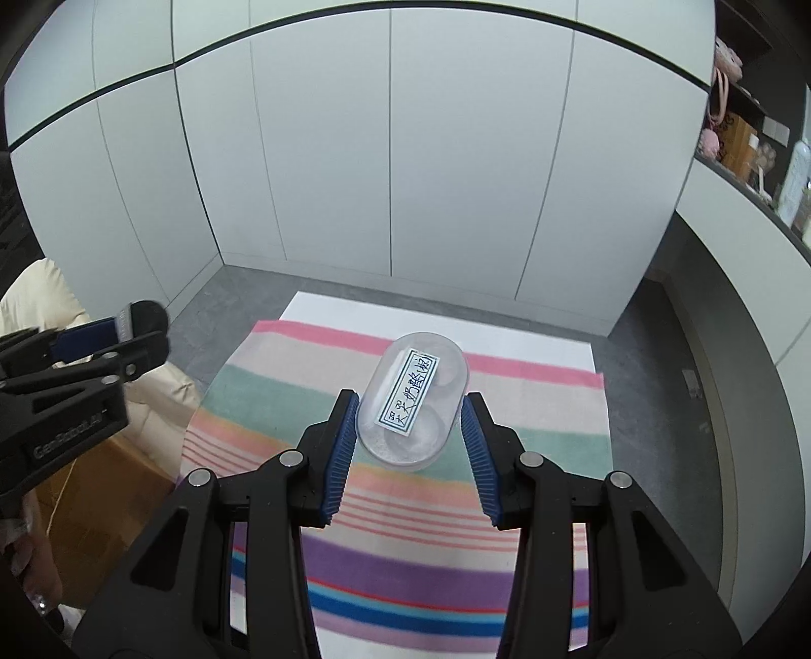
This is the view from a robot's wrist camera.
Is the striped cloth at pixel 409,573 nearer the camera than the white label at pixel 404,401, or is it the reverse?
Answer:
white label
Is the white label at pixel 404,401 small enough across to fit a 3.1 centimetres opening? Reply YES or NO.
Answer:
YES.
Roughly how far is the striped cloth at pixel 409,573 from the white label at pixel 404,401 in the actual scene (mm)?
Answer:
280
